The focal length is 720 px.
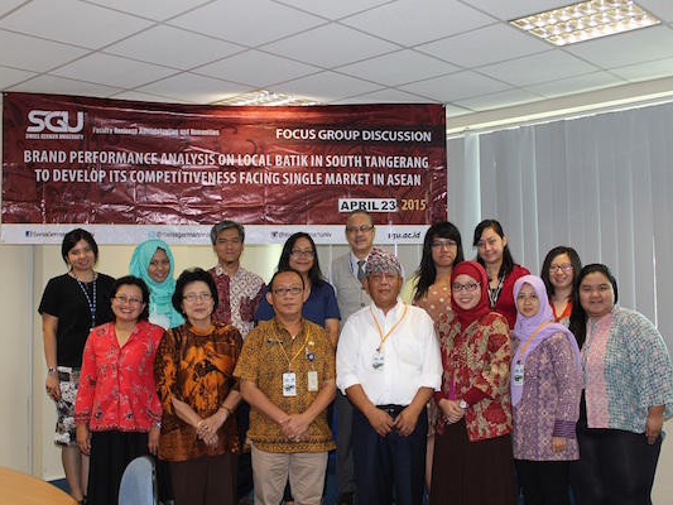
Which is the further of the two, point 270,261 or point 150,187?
point 270,261

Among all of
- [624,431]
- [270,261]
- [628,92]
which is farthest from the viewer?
[270,261]

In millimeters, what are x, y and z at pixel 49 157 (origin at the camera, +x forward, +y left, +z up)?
(5247, 2083, 693)

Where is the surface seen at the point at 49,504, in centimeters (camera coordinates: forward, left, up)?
(230, 91, -80)

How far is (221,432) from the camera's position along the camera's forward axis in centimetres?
348

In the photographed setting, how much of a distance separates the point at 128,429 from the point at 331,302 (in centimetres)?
127

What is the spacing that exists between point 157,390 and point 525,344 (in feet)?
5.84

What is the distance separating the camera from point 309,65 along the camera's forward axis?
184 inches

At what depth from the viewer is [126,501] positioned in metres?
2.28

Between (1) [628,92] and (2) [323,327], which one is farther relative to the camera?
(1) [628,92]

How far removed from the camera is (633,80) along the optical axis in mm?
5175

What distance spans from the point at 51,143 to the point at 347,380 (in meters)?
3.11

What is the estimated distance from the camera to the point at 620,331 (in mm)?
3537

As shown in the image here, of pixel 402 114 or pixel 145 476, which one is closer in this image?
pixel 145 476

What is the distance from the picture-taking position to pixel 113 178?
5.36m

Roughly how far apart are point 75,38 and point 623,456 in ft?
12.0

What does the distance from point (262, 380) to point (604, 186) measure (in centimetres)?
321

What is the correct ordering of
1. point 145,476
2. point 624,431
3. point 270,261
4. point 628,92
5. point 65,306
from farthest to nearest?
point 270,261 > point 628,92 > point 65,306 > point 624,431 > point 145,476

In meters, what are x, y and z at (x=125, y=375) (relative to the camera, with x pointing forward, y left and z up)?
(3.62, 1.06, -0.62)

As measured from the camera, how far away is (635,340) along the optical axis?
11.4 feet

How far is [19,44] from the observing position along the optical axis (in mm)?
4194

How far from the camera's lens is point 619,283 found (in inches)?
206

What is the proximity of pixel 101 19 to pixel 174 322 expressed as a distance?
172 centimetres
